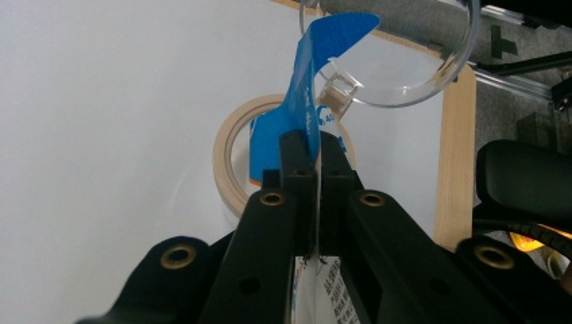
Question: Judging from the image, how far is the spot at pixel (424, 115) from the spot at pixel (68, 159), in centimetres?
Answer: 32.9 cm

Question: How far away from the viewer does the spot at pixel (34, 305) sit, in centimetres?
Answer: 19.7 cm

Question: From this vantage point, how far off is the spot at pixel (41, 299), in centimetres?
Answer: 19.9 cm

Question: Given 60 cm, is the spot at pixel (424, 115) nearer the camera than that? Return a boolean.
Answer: true

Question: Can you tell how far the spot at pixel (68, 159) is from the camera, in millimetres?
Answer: 232 mm

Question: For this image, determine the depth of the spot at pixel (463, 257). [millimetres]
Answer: 61 mm

